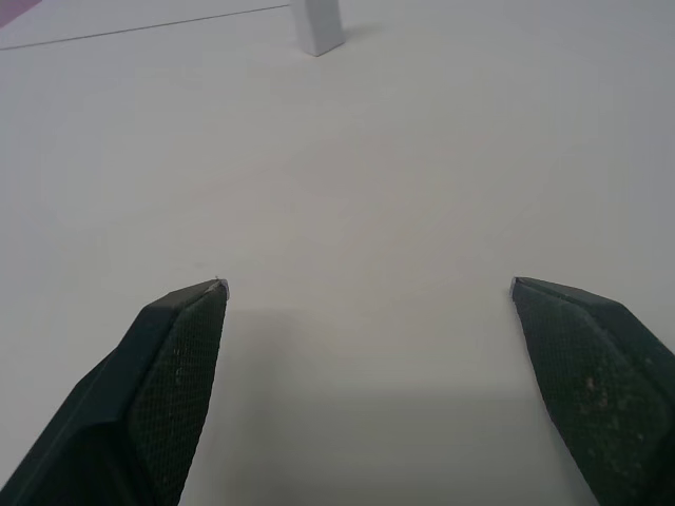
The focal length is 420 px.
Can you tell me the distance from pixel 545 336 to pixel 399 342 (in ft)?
0.114

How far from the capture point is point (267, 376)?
0.101m

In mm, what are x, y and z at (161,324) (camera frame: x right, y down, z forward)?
(-30, 12, 70)

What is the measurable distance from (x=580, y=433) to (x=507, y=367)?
2.8cm

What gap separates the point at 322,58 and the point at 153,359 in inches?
7.87

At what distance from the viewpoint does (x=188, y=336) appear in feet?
0.248

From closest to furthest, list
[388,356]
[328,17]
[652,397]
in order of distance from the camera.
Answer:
[652,397], [388,356], [328,17]

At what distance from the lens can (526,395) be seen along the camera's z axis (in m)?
0.096

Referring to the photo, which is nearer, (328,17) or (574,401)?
(574,401)

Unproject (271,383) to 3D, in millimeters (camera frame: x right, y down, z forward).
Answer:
(-16, 31, 100)

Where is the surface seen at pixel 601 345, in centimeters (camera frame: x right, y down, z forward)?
(4.3, 1.5, 6.7)

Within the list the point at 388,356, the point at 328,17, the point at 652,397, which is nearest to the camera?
the point at 652,397

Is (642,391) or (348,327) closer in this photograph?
(642,391)

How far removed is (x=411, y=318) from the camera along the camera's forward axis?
4.32 inches

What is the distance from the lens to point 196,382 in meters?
0.079

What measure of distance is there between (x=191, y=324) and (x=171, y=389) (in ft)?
0.043

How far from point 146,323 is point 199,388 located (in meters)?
0.019

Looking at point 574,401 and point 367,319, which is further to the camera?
point 367,319

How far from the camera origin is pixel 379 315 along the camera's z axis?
111 mm

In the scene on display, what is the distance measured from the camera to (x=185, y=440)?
7.3 cm

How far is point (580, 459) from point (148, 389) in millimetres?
73

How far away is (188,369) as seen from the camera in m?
0.075

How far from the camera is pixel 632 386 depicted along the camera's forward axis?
6.0cm
